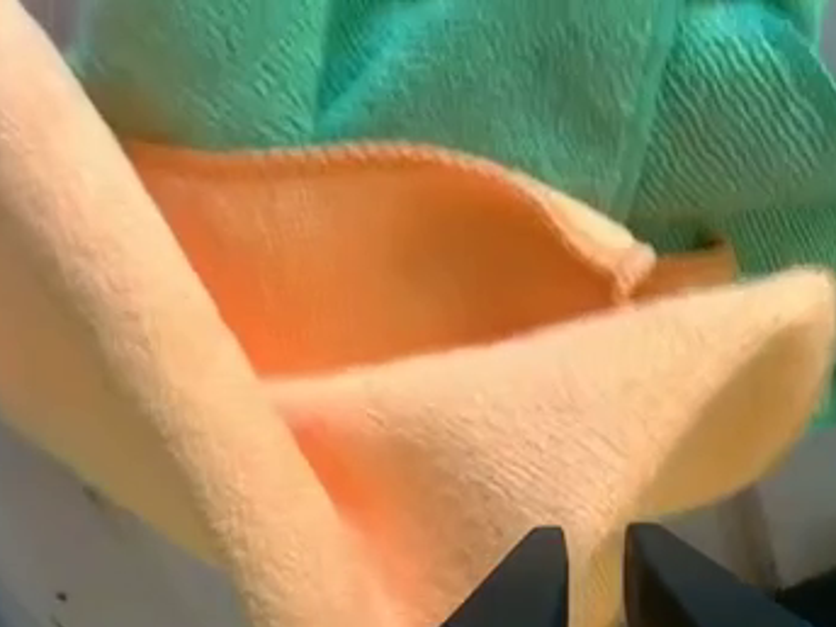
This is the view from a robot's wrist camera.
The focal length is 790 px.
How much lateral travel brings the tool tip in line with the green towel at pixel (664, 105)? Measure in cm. 1.5 cm to the right
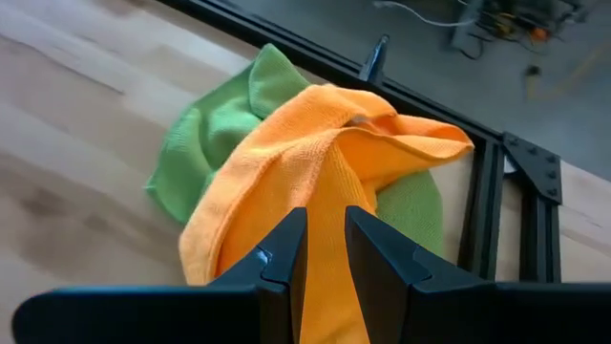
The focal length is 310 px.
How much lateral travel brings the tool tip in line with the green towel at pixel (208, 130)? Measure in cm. 9.0 cm to the left
